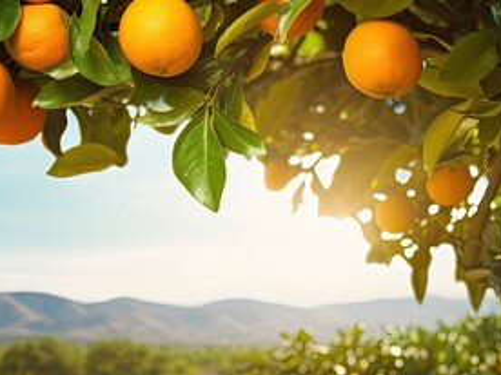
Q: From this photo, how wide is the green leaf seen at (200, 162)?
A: 0.043 m.
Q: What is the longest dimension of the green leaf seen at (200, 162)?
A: 0.078 m.
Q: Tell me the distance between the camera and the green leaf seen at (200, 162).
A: 1.157 m.
